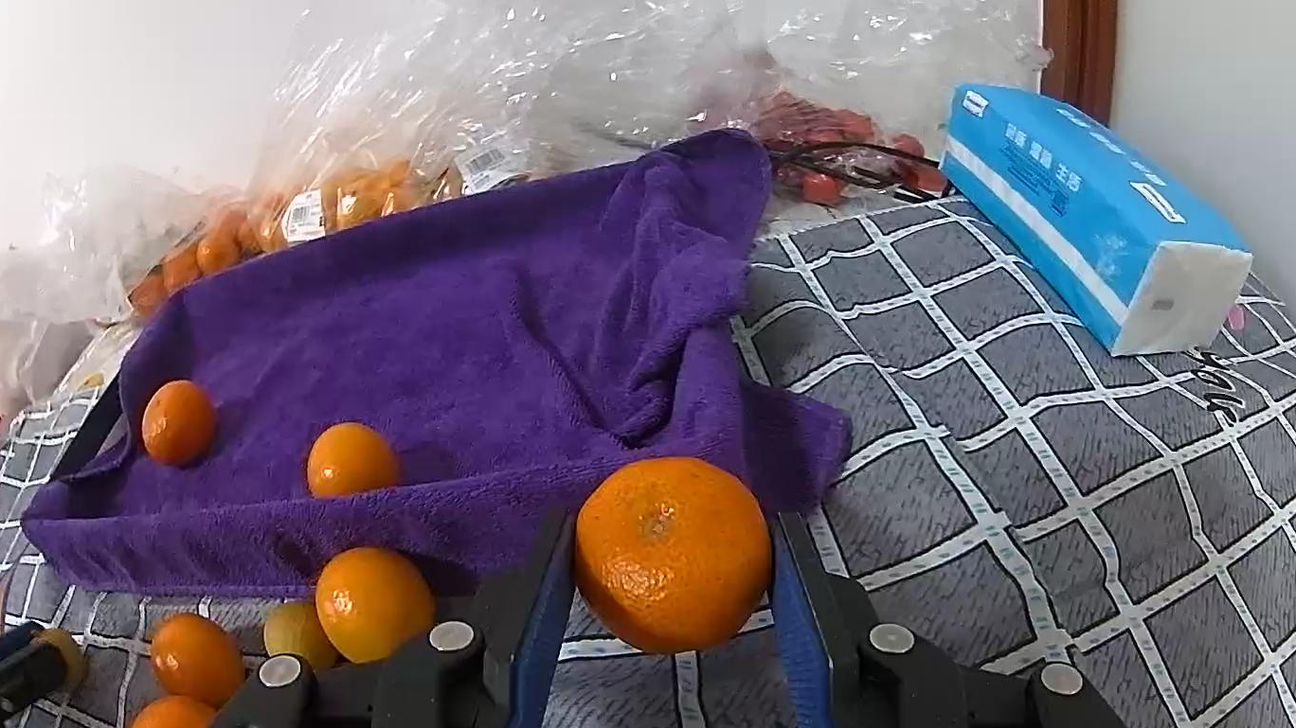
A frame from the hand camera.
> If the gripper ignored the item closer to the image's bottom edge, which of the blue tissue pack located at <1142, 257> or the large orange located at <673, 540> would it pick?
the blue tissue pack
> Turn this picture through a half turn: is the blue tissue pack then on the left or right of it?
left
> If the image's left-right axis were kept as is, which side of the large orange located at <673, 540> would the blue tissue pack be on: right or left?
right
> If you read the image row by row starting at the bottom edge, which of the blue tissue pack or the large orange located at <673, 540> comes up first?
the large orange
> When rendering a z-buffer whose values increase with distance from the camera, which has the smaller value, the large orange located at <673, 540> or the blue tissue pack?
the large orange
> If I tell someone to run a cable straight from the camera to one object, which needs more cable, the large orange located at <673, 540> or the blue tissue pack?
the blue tissue pack
